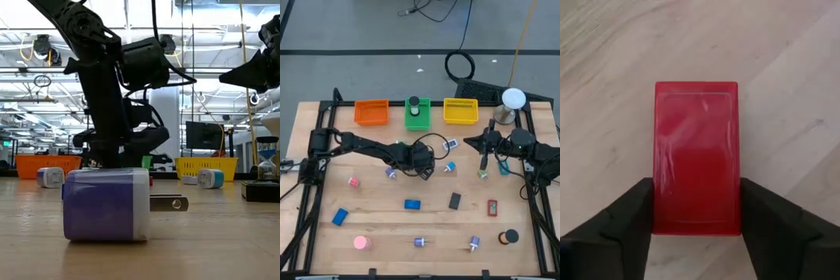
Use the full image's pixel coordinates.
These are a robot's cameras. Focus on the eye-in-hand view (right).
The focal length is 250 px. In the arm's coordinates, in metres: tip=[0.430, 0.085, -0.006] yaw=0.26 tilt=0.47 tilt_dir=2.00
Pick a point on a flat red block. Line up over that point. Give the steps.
Flat red block: pixel (697, 156)
Spot straight below the gripper: (693, 186)
Gap right in the picture ≈ 0.001 m
Gap up in the picture ≈ 0.012 m
Picture right, in the arm's axes = (cos(yaw), sin(yaw)) = (cos(0.26), sin(0.26)) = (0.966, 0.257)
Picture up, in the arm's axes = (-sin(yaw), cos(yaw)) = (-0.257, 0.966)
Move = gap right × picture right + gap up × picture up = 0.001 × (0.966, 0.257) + 0.012 × (-0.257, 0.966) = (-0.002, 0.012) m
New position = tip + move = (0.430, 0.085) + (-0.002, 0.012) = (0.428, 0.097) m
Distance to move = √((-0.002)² + 0.012²) = 0.012 m
Lined up before the move (within 0.02 m)? 0.012 < 0.02, so yes
